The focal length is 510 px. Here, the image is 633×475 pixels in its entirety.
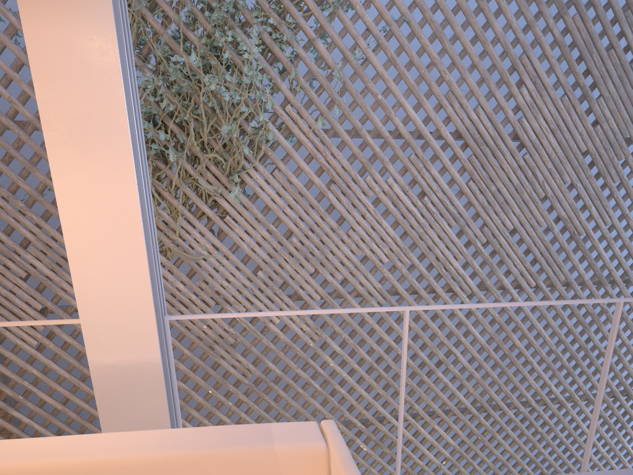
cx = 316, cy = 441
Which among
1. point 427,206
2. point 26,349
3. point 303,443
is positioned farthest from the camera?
point 427,206

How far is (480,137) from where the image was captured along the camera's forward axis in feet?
8.57

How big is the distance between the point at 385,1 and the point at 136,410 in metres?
3.69

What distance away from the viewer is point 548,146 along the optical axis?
8.90ft

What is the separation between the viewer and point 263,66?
204 centimetres

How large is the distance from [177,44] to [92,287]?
179cm

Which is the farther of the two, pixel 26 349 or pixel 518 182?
pixel 518 182

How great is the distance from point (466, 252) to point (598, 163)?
884 mm

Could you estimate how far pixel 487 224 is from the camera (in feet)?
9.19

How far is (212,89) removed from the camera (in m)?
2.11

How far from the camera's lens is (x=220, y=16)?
210 centimetres

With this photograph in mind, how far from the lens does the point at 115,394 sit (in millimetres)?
1101

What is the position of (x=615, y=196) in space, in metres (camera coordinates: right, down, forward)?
(1.72, -1.41, 2.93)

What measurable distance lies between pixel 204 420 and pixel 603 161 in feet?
8.70

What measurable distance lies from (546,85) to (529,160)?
342 millimetres

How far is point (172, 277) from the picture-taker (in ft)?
8.18

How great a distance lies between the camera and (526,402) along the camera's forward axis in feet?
11.2

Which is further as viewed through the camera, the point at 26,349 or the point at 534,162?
the point at 534,162

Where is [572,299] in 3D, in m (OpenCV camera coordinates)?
(1.60, -0.90, 3.18)

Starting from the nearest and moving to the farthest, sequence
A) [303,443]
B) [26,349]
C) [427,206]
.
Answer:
[303,443] → [26,349] → [427,206]

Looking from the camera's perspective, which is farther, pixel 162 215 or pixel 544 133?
pixel 544 133

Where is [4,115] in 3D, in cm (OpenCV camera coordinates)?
(-129, -134, 210)

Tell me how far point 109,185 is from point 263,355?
1.81 m
